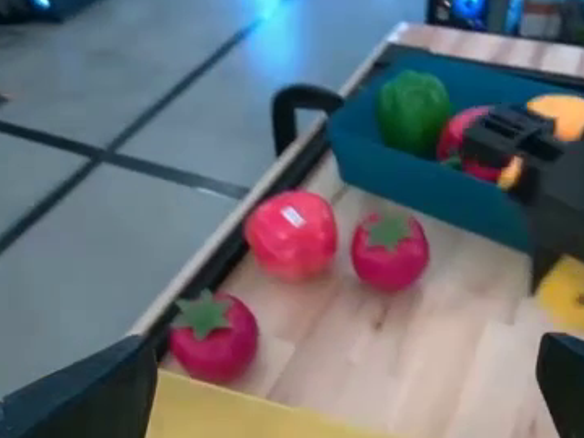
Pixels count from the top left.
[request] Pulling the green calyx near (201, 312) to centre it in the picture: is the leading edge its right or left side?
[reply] right
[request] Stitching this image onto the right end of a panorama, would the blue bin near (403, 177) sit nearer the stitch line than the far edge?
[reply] no
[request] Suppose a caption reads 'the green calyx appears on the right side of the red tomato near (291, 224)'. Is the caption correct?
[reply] no
